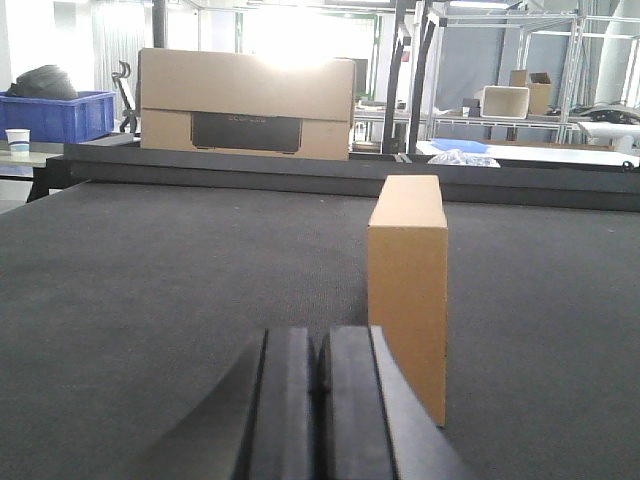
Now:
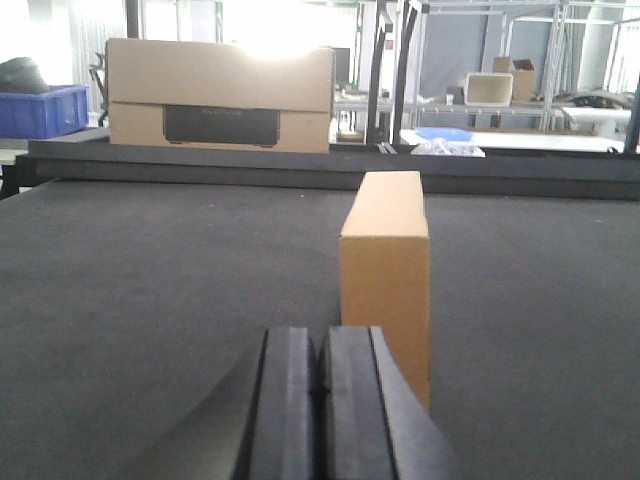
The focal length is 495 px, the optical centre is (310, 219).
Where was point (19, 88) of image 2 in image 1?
[50, 94]
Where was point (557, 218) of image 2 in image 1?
[570, 227]
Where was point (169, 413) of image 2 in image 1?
[209, 385]
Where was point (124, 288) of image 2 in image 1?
[160, 279]
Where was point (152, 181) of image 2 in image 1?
[179, 184]
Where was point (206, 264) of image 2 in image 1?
[234, 260]
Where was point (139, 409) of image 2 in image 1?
[182, 381]
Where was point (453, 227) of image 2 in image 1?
[468, 233]
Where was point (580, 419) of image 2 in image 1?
[585, 404]
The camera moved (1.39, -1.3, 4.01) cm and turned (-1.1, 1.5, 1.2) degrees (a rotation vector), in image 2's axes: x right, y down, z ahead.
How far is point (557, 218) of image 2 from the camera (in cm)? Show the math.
Match in image 1: (570, 227)
Lens distortion: small
With the camera's turn undone = (570, 227) rotated by (1.1, -1.5, -1.2) degrees = (554, 212)
Disparity in y = 212 - 218 = -6 px, too small to triangulate
Depth by eye: about 92.8 cm
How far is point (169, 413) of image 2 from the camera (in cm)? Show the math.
Match in image 1: (209, 385)
Lens distortion: small
With the camera's turn undone = (209, 385) rotated by (1.1, -1.5, -1.2) degrees = (200, 378)
Disparity in y = 378 - 413 = -35 px
Pixels from centre = 378 - 219 = 159 px
Depth = (focal length * move down - pixels from centre * move ahead) / disparity = (495 * (-1.3) - 159 * 4.01) / (-35) = (-643.5 - 637.59) / (-35) = -1281.09 / (-35) = 36.6 cm
